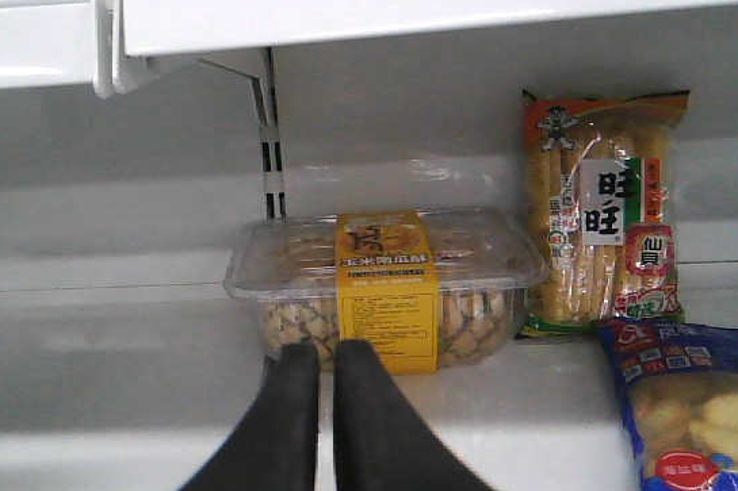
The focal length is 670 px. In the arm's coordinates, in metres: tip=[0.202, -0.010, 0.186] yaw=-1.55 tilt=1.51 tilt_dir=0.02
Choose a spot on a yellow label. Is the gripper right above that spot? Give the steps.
Yellow label: pixel (386, 273)
Where the gripper would land: (325, 392)
Offset right in the image ≈ 0.040 m
Offset up in the image ≈ 0.329 m
Image right, in the arm's axes = (cos(yaw), sin(yaw)) = (cos(-1.55), sin(-1.55)) = (0.021, -1.000)
Image up, in the arm's axes = (-sin(yaw), cos(yaw)) = (1.000, 0.021)
Move = offset right × image right + offset up × image up = 0.040 × (0.021, -1.000) + 0.329 × (1.000, 0.021) = (0.330, -0.033) m
Goal = tip + move = (0.202, -0.010) + (0.330, -0.033) = (0.532, -0.043) m
Length of the move = √(0.330² + (-0.033)²) = 0.332 m
Lined up (within 0.02 m)? 0.332 ≥ 0.02, so no
